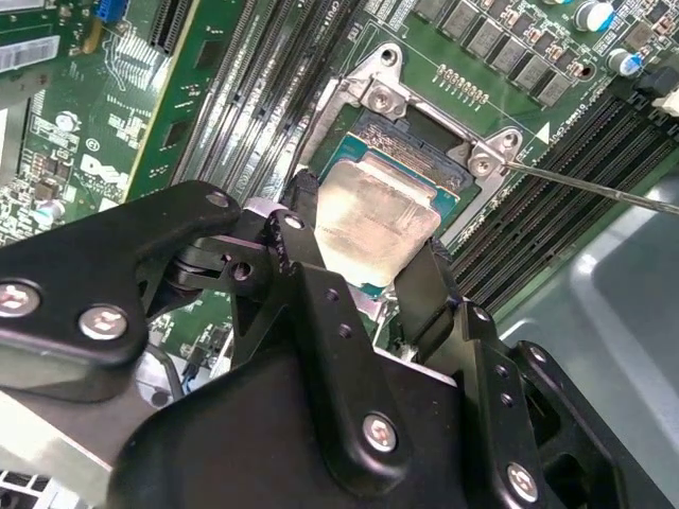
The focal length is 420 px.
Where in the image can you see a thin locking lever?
(594, 186)

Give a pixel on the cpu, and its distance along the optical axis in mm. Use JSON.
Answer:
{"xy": [377, 228], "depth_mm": 145}

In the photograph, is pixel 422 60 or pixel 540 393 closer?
pixel 540 393

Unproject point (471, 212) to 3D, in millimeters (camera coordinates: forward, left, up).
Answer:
(176, -56, 17)

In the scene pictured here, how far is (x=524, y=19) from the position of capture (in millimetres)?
136

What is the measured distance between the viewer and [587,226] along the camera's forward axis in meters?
0.177

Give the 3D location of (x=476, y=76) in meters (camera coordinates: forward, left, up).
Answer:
(0.147, -0.049, 0.062)

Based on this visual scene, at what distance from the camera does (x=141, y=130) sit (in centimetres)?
16.3

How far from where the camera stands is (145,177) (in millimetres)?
145

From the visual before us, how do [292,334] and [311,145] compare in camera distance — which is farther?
[311,145]

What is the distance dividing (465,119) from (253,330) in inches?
4.35

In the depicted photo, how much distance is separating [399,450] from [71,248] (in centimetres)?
6.1

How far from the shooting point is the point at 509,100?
15.1 cm

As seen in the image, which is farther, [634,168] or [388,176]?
[634,168]

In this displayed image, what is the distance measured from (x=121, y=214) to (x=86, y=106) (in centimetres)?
10.5

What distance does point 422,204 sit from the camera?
0.460ft

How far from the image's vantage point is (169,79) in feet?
0.391

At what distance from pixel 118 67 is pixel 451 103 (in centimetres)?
12.1

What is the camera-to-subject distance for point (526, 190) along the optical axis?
0.558 feet
